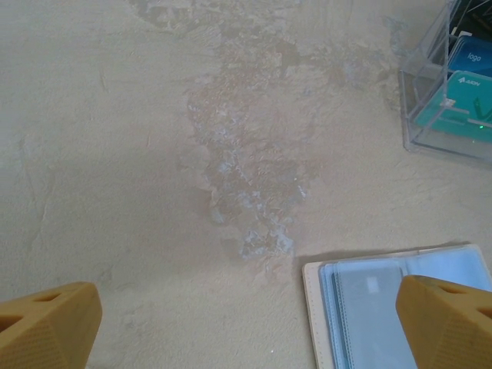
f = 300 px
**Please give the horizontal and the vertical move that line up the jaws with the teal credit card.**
7.5 inches to the right / 1.1 inches up.

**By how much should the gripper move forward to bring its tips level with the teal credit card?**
7.5 inches.

